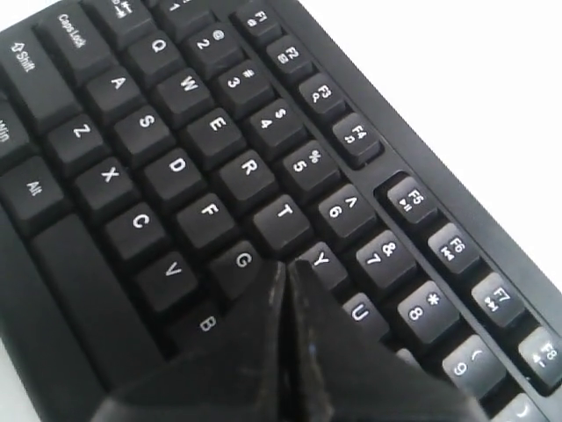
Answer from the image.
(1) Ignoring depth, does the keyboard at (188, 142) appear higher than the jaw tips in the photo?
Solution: Yes.
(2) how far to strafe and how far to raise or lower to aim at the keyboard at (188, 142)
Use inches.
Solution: Left 1.2 inches, then up 1.6 inches.
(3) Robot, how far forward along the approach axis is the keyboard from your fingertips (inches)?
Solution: Approximately 1.6 inches.
